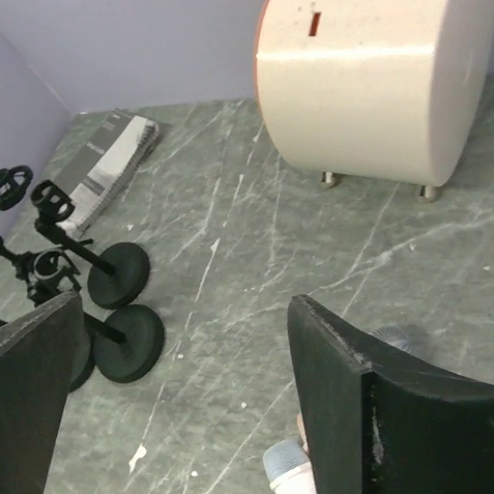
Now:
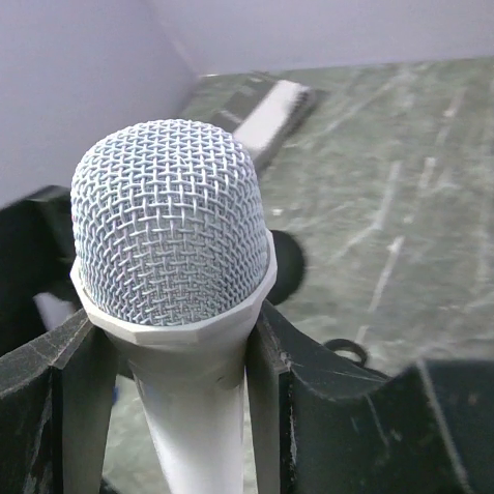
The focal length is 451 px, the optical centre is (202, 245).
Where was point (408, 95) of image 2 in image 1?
[228, 126]
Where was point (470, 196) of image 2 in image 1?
[266, 202]
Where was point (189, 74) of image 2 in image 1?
[62, 112]
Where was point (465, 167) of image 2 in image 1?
[264, 180]
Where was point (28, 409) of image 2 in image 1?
on the gripper
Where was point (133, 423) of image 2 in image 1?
hidden
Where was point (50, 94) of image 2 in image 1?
out of view
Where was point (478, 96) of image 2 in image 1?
hidden
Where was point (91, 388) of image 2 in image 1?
on the gripper
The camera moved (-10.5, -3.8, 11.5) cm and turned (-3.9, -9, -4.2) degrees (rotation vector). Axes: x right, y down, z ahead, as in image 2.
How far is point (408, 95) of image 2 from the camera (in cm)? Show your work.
In image 1: (228, 126)
Lens distortion: small
Without the rotation = (228, 126) rotated by (3.9, 9, 4.2) degrees = (312, 94)
Disparity in x = 312 - 408 = -96 px
Pixels from centre = 312 - 202 = 110 px
Depth = (focal length * move right - pixels from centre * move ahead) / disparity = (451 * (-10.5) - 110 * 11.5) / (-96) = (-4735.5 - 1265) / (-96) = -6000.5 / (-96) = 62.5 cm
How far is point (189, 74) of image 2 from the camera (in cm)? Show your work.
In image 1: (62, 112)
Lens distortion: small
Without the rotation = (62, 112) rotated by (3.9, 9, 4.2) degrees = (145, 76)
Disparity in x = 145 - 189 = -44 px
Pixels from centre = 145 - 202 = -57 px
Depth = (focal length * move right - pixels from centre * move ahead) / disparity = (451 * (-10.5) - (-57) * 11.5) / (-44) = (-4735.5 - (-655.5)) / (-44) = -4080 / (-44) = 92.7 cm
